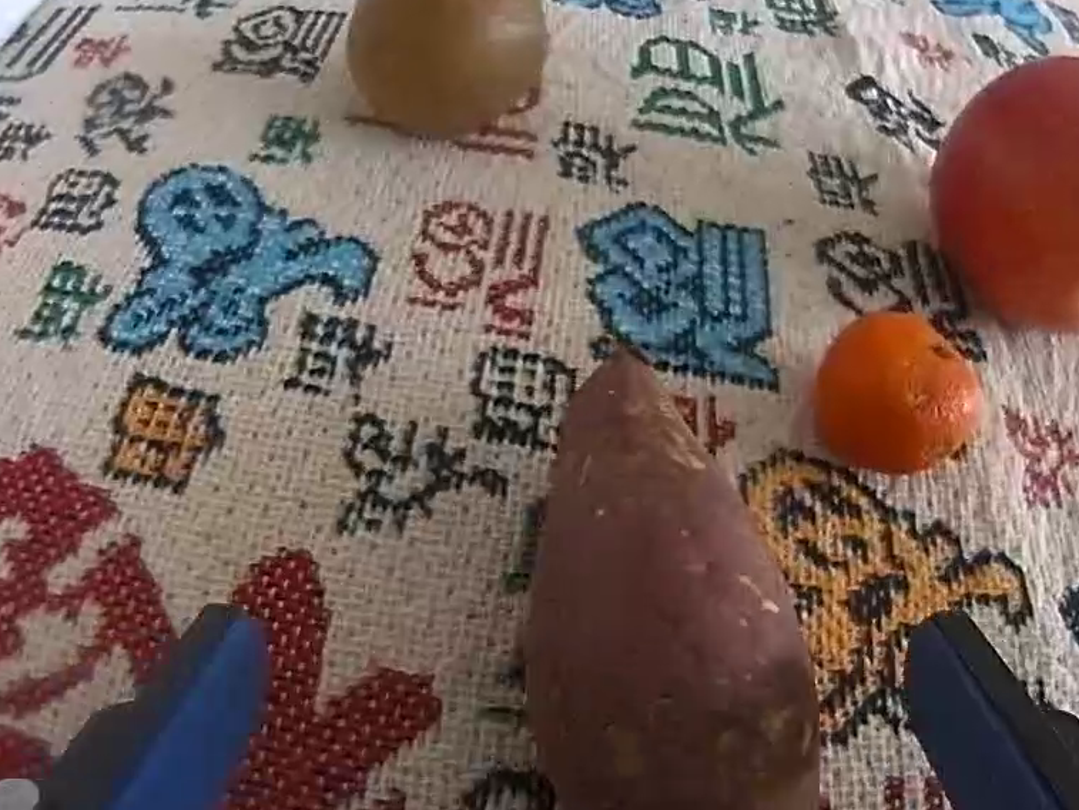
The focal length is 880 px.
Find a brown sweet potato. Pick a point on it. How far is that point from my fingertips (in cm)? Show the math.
Where the fingertips would meet: pixel (579, 605), depth ≈ 13.1 cm
Brown sweet potato: pixel (674, 723), depth ≈ 10.4 cm
Ahead = object depth − fingertip depth = 10.4 − 13.1 = -2.7 cm
Right of the fingertips ≈ 1.2 cm
Down from the fingertips ≈ 0.9 cm
Straight-line distance = √(ahead² + right² + down²) = √((-2.7)² + 1.2² + 0.9²) = 3.1 cm
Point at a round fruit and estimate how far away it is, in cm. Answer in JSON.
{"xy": [1062, 207], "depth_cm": 16.6}
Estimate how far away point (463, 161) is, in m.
0.210
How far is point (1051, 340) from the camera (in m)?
0.202
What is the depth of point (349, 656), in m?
0.133
